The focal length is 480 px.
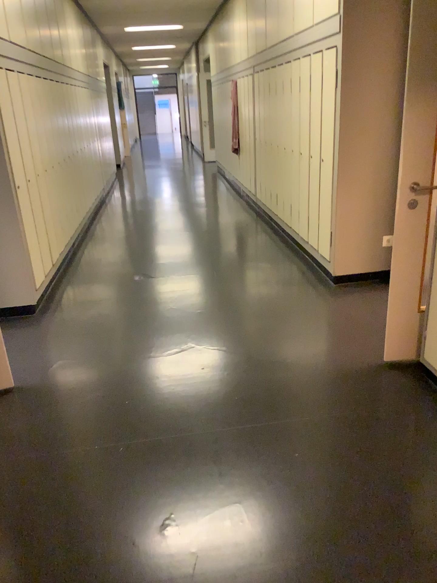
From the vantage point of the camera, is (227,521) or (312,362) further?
(312,362)

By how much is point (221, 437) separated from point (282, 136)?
3590 mm

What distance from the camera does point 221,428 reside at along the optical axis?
2314 mm

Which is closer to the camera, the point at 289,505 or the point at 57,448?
the point at 289,505

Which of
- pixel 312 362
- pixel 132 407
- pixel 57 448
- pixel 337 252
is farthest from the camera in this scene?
pixel 337 252

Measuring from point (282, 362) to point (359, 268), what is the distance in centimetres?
143

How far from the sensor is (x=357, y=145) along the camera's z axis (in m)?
3.59

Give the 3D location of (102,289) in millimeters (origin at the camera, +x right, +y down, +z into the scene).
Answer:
(-999, 36, 4184)

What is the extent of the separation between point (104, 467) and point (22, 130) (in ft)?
8.63

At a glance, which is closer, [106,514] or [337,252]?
[106,514]

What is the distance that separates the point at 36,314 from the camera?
3.75m

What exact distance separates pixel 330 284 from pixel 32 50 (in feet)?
10.9

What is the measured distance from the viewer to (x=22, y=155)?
3555 mm

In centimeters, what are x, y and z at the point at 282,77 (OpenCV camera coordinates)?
(64, -206, 478)

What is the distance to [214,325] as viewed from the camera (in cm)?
339

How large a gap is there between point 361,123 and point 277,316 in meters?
1.55

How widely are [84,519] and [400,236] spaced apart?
75.8 inches

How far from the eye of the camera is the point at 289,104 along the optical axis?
15.3 feet

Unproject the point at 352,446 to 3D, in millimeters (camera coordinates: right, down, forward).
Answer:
(599, 714, 2135)

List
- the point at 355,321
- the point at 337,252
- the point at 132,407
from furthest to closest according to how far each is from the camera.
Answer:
the point at 337,252 → the point at 355,321 → the point at 132,407

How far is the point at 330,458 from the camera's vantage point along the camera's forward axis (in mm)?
2080

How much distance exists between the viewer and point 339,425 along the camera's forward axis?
7.45ft

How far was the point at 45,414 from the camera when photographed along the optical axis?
250 centimetres
